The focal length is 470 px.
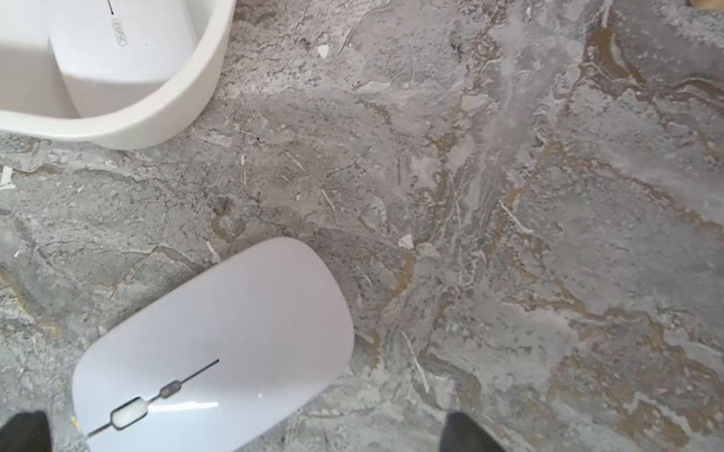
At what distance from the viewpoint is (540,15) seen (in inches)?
9.03

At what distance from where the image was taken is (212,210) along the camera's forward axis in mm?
196

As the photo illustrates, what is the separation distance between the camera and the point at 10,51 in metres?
0.18

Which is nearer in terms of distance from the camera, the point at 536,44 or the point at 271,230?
the point at 271,230

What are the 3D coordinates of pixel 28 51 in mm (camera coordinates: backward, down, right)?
(-185, -77, -158)

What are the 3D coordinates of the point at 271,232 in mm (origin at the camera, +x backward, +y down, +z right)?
(-200, 2, -41)

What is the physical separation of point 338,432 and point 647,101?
0.609 feet

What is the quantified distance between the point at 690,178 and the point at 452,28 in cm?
11.3

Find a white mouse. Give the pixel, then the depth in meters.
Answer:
[217, 360], 0.169 meters

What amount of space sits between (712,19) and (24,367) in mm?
331

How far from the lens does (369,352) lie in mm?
204

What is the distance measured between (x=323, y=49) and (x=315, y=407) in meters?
0.14

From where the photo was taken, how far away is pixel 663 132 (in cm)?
23.3

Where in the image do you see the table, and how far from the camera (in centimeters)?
(615, 193), 22.7 centimeters

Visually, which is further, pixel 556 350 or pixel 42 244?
pixel 556 350

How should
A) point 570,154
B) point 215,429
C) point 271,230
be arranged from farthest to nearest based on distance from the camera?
1. point 570,154
2. point 271,230
3. point 215,429

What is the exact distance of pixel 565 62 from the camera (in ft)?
0.75

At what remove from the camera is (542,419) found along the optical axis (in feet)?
0.70

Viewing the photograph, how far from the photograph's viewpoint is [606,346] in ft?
0.72
